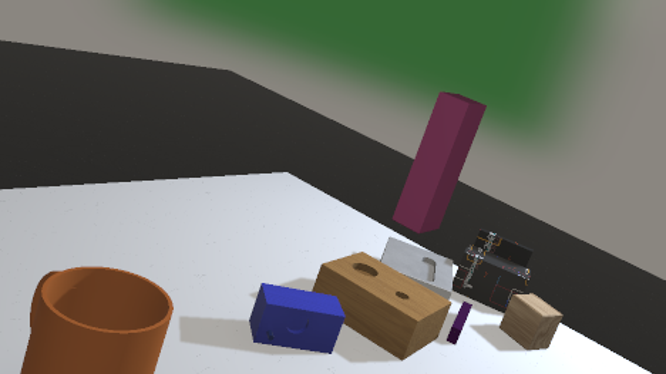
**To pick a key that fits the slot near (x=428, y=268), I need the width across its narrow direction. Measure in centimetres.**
2

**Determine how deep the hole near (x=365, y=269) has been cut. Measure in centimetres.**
1

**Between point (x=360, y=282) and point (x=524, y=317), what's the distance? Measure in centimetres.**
24

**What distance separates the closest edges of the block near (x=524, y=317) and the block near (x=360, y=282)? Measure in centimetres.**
13

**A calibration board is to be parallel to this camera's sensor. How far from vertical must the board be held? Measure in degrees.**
16

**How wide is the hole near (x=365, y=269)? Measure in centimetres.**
3

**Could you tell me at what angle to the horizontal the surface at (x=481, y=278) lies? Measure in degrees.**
90

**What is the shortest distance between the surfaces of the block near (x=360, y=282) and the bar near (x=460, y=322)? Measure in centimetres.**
1

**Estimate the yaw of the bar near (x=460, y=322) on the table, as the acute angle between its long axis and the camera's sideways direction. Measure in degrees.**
69

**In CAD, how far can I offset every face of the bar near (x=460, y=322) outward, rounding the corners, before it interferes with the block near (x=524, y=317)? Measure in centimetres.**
4

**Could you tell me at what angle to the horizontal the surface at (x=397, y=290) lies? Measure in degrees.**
7

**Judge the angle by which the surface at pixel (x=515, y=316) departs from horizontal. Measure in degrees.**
90

